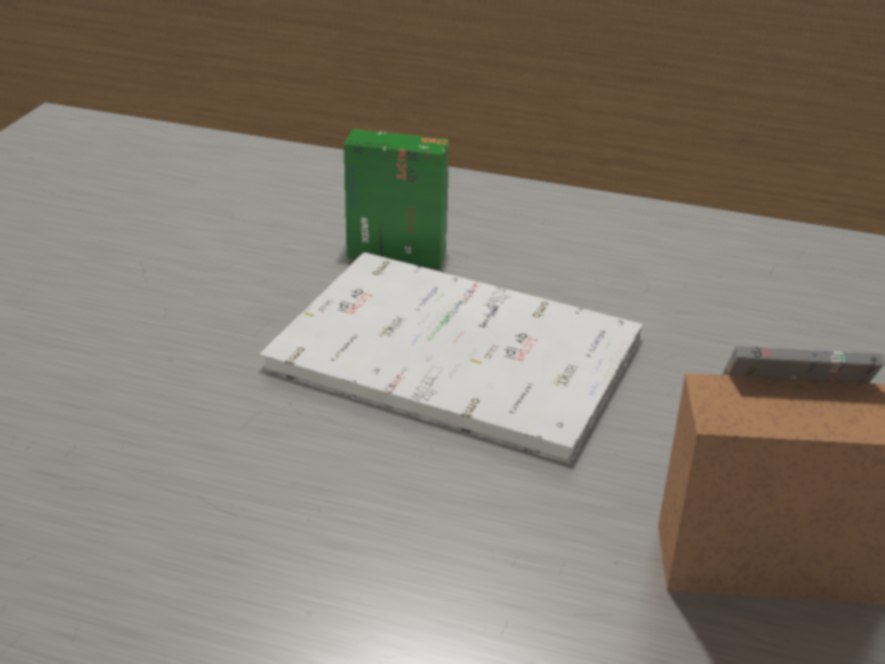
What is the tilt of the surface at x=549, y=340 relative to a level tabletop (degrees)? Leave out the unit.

0

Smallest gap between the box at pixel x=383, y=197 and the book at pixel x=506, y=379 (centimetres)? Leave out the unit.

0.8

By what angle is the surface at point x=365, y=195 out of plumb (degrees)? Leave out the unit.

0

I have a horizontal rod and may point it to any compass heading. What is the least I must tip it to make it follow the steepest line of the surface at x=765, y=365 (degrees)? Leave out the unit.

62

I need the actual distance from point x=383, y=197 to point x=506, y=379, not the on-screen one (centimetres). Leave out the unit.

15.5

